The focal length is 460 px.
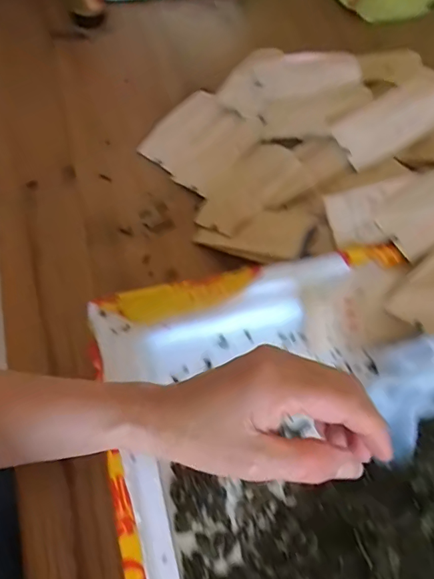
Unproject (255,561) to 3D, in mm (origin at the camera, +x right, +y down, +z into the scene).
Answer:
(26, 182, 300)

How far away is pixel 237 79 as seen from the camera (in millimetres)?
520

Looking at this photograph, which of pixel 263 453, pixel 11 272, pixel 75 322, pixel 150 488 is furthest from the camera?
pixel 11 272

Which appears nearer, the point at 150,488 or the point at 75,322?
the point at 150,488

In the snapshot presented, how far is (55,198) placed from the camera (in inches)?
18.01

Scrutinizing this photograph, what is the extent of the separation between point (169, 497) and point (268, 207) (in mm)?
273

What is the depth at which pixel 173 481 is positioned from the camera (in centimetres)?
31.7

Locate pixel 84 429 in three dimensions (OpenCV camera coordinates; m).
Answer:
(-0.077, 0.082, 0.259)

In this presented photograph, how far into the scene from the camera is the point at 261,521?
0.311m

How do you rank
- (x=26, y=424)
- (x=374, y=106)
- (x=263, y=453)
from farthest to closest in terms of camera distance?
(x=374, y=106), (x=26, y=424), (x=263, y=453)

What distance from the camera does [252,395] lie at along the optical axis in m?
0.229

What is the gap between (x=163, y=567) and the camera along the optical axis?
273mm

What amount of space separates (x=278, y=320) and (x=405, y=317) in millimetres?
97

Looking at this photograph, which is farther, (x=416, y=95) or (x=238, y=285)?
(x=416, y=95)

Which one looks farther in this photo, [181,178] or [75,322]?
[181,178]

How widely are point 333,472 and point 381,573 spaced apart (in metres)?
0.106

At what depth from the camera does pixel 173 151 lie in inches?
19.52

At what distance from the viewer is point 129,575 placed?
26.3 cm

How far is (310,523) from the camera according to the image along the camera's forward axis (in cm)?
30.8

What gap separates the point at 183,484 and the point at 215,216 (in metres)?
0.253

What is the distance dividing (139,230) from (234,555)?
0.298m

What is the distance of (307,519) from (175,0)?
652 millimetres

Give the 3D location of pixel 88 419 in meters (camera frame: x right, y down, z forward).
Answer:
(-0.075, 0.076, 0.258)
